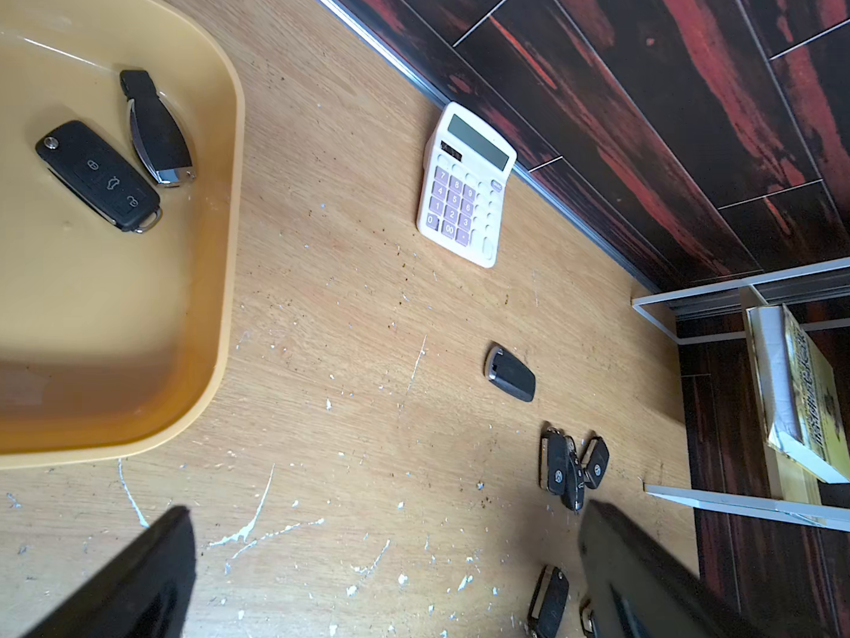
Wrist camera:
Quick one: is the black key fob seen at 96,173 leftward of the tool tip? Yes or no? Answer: Yes
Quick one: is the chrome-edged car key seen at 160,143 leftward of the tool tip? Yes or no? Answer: Yes
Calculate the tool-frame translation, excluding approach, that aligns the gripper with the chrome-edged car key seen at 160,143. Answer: 15.4 cm left, 5.1 cm up
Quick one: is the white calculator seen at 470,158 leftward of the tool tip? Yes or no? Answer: No
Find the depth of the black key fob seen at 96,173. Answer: 24.9 cm
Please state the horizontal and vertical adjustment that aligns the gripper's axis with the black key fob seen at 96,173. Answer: 17.8 cm left, 3.9 cm up
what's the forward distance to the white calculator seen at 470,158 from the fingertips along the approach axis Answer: 42.7 cm
